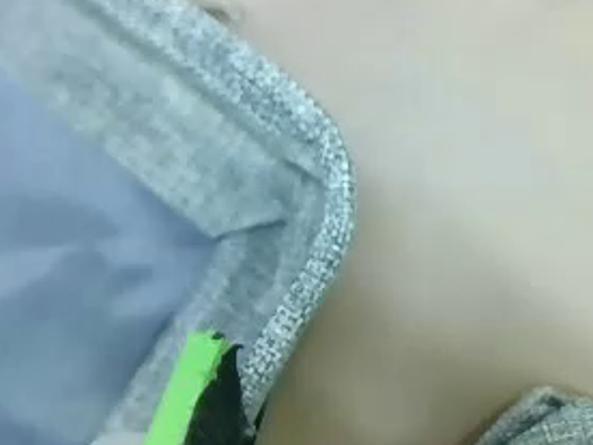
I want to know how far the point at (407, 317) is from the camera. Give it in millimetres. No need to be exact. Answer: 260
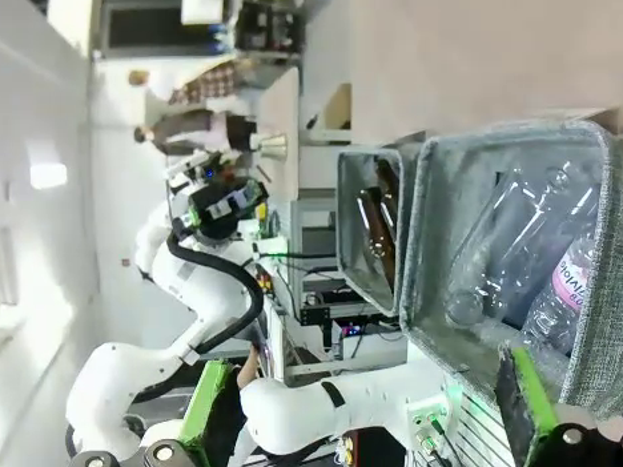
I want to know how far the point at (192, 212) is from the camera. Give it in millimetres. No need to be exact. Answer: 740
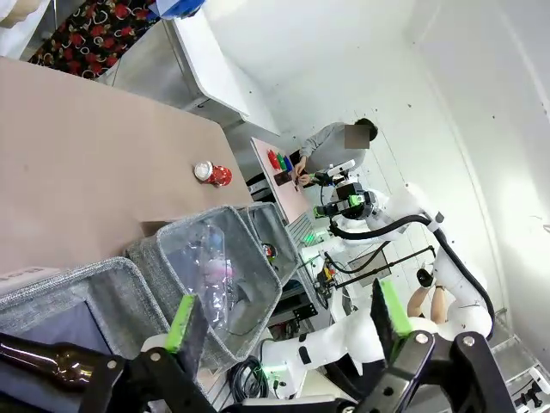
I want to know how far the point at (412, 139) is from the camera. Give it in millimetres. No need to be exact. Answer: 3247
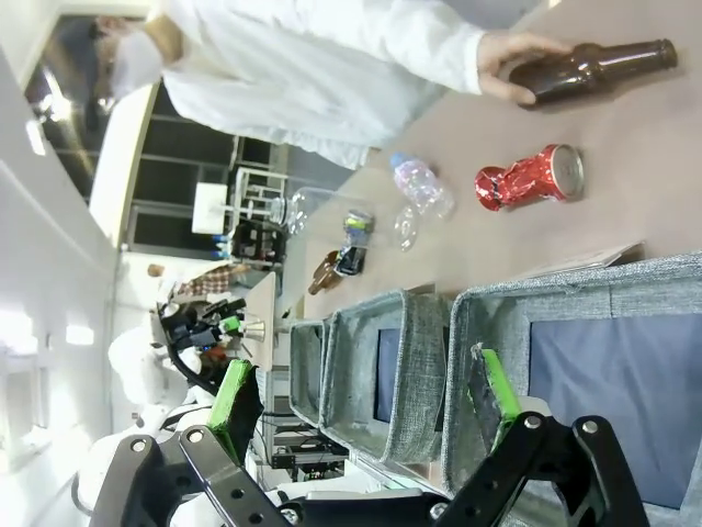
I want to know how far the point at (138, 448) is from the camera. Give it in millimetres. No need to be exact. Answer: 87
